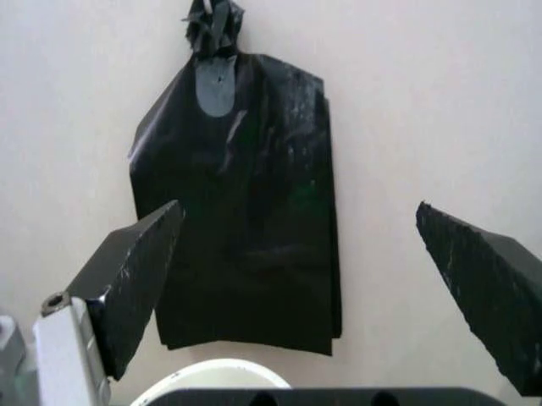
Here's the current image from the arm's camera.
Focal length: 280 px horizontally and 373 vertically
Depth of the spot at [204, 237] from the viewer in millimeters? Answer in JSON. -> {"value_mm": 438}
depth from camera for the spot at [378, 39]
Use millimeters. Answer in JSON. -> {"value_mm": 376}
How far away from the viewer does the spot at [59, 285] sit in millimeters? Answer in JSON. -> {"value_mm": 570}
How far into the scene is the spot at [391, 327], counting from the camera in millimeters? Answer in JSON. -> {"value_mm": 466}
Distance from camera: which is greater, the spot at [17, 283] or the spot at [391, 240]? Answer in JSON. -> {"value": "spot at [17, 283]"}
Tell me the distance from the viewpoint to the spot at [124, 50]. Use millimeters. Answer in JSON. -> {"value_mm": 435}
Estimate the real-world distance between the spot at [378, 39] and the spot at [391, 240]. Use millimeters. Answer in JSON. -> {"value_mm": 225}
